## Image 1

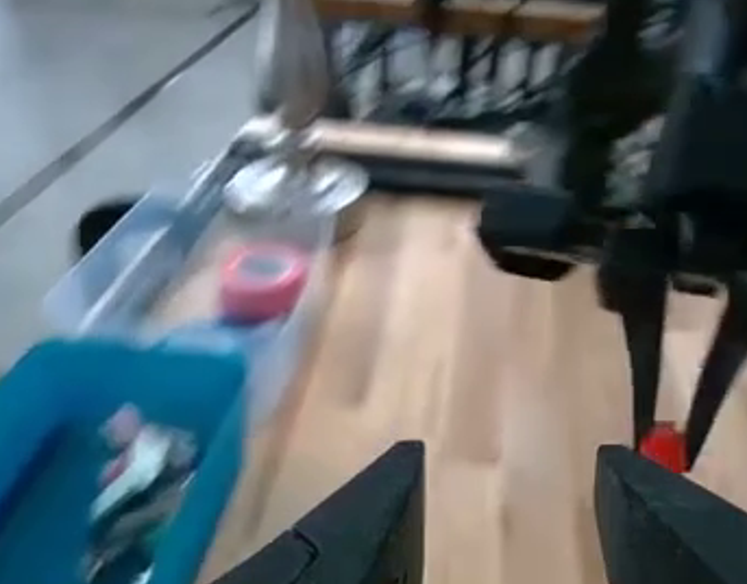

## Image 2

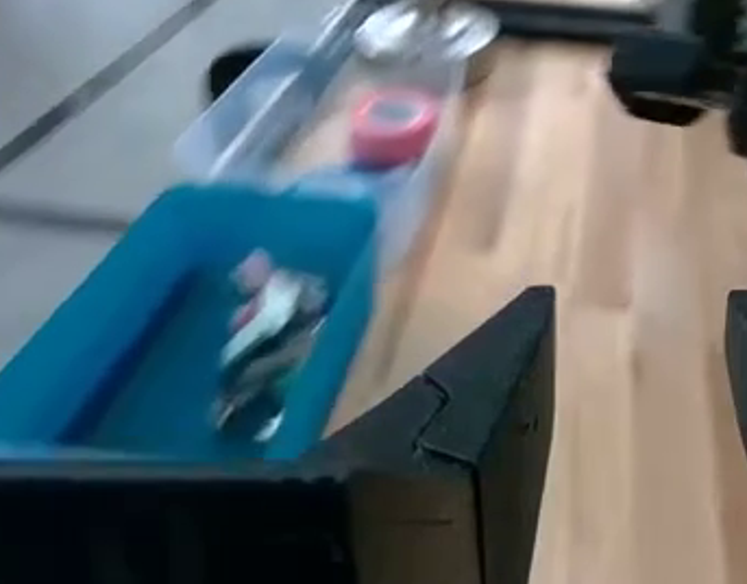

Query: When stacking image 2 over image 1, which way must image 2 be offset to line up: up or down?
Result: down
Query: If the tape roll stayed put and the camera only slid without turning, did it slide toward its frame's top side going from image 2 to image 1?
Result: yes
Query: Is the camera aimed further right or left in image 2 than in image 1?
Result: left
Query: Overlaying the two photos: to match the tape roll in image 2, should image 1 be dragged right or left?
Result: right
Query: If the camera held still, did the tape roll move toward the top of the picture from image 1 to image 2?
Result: yes
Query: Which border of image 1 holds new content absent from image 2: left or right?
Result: right
